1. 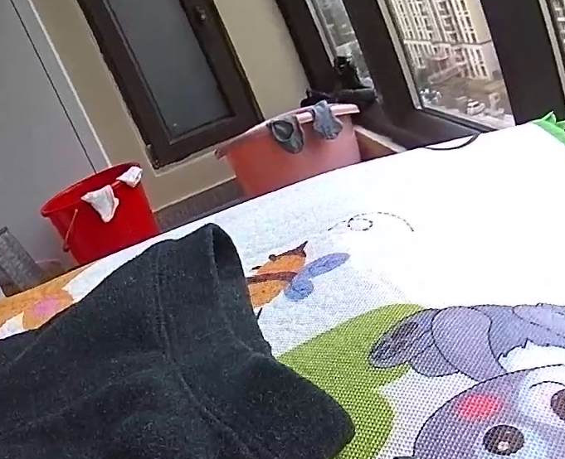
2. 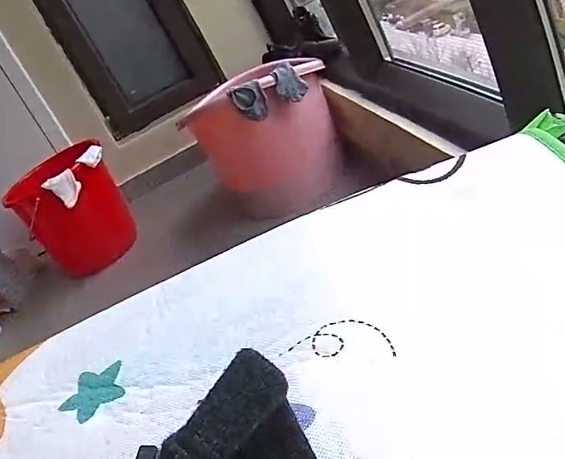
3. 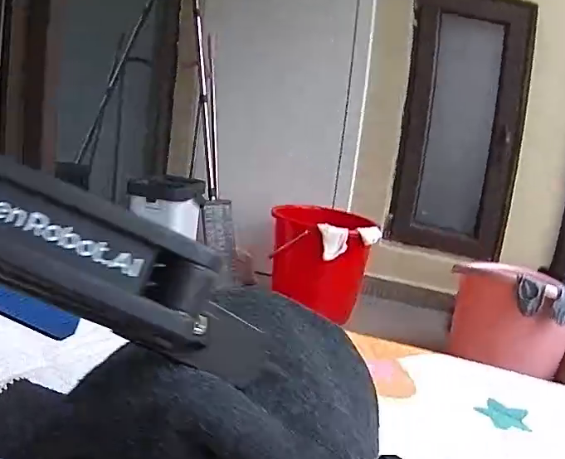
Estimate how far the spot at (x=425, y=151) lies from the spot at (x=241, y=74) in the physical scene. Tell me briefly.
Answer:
Roughly 0.713 metres in a straight line.
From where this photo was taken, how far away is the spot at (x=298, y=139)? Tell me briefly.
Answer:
Roughly 2.219 metres.
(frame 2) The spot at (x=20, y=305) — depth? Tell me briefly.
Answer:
1.828 metres.
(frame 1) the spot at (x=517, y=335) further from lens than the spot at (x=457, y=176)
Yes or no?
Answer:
No.
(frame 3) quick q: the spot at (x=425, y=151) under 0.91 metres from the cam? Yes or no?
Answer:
No.
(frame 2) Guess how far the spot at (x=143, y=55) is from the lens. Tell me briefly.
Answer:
Its depth is about 2.045 metres.
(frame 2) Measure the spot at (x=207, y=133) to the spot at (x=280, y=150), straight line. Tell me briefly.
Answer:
I get 0.186 metres.
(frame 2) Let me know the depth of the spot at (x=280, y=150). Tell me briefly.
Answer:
Approximately 1.499 metres.
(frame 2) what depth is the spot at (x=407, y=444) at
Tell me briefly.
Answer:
Looks like 0.203 metres.
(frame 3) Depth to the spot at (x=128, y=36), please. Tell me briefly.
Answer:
Roughly 2.141 metres from the viewpoint.
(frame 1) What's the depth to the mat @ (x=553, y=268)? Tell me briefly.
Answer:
Roughly 0.274 metres from the viewpoint.
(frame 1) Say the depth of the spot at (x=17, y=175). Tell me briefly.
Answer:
Roughly 2.079 metres from the viewpoint.
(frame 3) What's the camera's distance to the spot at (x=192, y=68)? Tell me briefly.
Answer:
Roughly 2.192 metres from the viewpoint.
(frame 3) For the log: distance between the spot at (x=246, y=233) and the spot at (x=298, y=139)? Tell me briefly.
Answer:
Straight line: 0.395 metres.
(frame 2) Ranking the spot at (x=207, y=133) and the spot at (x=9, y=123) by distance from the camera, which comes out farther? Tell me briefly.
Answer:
It would be the spot at (x=9, y=123).
